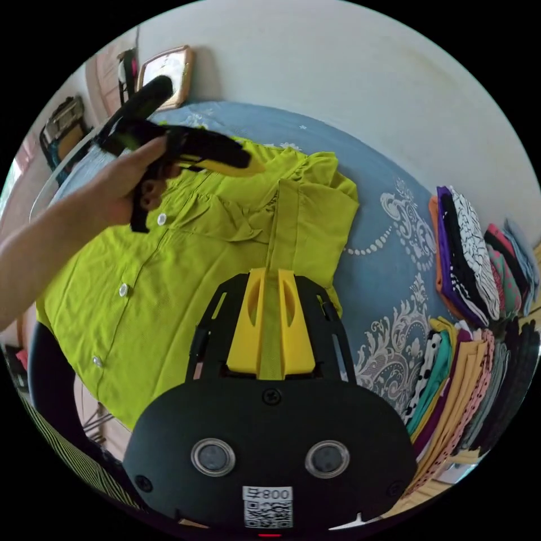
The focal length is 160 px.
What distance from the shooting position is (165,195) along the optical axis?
239mm

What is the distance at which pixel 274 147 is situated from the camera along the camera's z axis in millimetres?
320

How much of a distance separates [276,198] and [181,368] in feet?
0.98

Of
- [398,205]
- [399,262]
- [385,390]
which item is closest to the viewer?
[385,390]

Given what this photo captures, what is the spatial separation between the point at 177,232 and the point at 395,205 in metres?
0.51

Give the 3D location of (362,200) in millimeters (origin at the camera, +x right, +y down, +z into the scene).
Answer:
(203, -168, 303)

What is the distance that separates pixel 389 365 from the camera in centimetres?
20.2

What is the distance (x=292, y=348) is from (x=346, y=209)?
0.947 ft

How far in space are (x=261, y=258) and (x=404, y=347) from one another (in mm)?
306

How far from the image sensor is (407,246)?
0.942 feet

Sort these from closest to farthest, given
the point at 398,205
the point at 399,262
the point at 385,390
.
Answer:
the point at 385,390, the point at 399,262, the point at 398,205

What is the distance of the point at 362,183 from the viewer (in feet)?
1.07

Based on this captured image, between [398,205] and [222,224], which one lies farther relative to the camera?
[398,205]

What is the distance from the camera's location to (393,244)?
0.28 meters

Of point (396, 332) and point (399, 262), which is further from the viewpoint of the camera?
point (399, 262)

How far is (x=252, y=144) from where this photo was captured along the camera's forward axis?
30.9cm

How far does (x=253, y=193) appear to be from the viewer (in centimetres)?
26.2

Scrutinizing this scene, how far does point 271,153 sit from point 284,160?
0.04m

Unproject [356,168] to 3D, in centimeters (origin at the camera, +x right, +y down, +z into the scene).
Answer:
(23.2, -29.5, 34.4)

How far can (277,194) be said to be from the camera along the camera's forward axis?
25.8cm

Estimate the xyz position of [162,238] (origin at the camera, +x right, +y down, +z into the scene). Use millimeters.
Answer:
(-180, -59, 217)

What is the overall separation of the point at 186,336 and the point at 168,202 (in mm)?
236

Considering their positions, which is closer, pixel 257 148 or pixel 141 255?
pixel 141 255
